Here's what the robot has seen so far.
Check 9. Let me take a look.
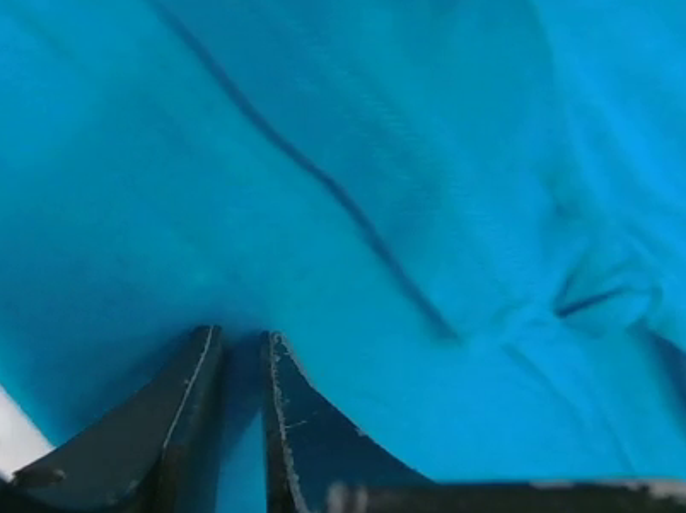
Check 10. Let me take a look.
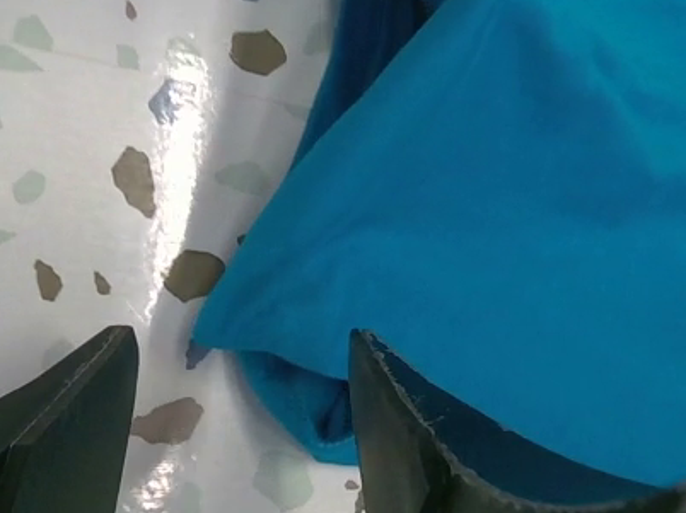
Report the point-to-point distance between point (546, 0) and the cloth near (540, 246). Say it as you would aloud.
Eight centimetres.
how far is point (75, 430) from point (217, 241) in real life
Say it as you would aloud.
Ten centimetres.
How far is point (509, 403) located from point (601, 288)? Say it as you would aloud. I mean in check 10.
Five centimetres.
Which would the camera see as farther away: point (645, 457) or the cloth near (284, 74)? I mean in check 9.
Point (645, 457).
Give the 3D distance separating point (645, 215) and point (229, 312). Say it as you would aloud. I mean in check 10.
Fifteen centimetres.
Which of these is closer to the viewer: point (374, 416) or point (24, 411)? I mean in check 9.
Point (24, 411).
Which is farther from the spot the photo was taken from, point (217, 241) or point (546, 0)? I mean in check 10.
Point (217, 241).
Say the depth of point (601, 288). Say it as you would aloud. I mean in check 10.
Twenty-three centimetres.
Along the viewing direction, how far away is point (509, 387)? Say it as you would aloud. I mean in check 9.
Nineteen centimetres.
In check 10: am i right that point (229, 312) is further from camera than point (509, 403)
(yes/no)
No.
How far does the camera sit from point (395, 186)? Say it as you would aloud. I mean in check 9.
Sixteen centimetres.
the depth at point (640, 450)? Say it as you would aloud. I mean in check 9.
Twenty-one centimetres.
